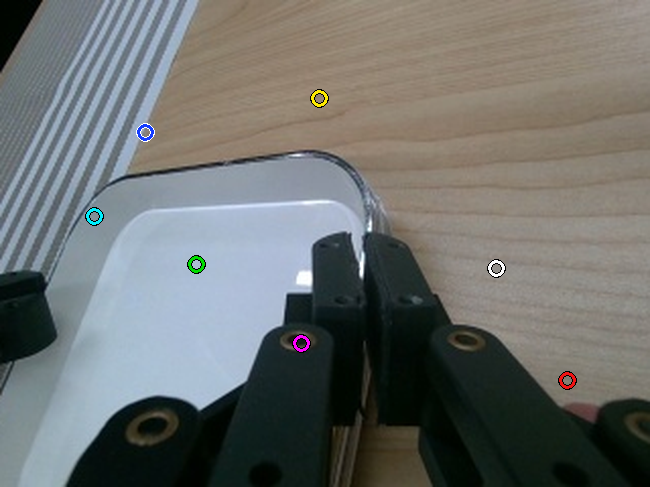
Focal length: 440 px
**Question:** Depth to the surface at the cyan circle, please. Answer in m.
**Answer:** 0.201

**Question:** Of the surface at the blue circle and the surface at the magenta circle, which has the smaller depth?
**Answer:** surface at the magenta circle

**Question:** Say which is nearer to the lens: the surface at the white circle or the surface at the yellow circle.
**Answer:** surface at the white circle

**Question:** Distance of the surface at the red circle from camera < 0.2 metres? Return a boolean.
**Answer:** True

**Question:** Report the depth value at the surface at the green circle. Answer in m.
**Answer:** 0.180

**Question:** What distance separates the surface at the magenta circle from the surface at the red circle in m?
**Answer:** 0.074

